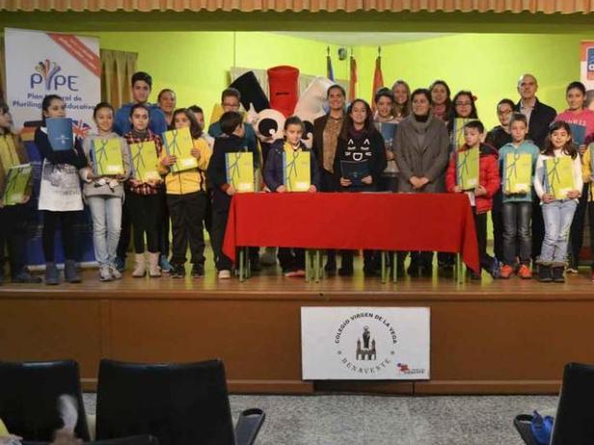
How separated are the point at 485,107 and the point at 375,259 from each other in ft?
13.0

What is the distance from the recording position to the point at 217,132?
20.5ft

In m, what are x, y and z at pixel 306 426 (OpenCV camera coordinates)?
(0.05, 1.12, 4.08)

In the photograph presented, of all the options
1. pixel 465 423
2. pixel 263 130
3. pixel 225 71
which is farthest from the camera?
pixel 225 71

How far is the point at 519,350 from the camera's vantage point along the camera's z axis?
4519mm

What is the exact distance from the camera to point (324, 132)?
18.2 ft

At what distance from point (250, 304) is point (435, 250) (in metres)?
1.23

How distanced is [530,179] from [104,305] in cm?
295

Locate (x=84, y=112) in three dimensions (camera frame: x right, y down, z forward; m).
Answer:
(-1.71, -0.89, 6.11)

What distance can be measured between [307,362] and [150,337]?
3.30 ft

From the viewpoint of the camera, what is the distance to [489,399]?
4482 millimetres

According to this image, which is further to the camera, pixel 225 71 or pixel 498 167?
pixel 225 71

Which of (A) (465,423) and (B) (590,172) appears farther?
(B) (590,172)

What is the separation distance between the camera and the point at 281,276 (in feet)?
17.3

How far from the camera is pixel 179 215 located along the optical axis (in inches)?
208

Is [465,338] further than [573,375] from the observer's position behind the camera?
Yes

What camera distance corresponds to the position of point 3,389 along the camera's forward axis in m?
2.58

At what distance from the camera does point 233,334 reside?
466cm

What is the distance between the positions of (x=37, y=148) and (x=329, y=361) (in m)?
2.84

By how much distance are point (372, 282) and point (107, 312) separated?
172cm

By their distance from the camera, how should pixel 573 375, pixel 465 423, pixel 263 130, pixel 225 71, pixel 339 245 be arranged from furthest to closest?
pixel 225 71
pixel 263 130
pixel 339 245
pixel 465 423
pixel 573 375

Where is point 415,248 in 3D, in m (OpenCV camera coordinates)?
(0.76, 0.17, 4.73)

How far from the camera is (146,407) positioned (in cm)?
256
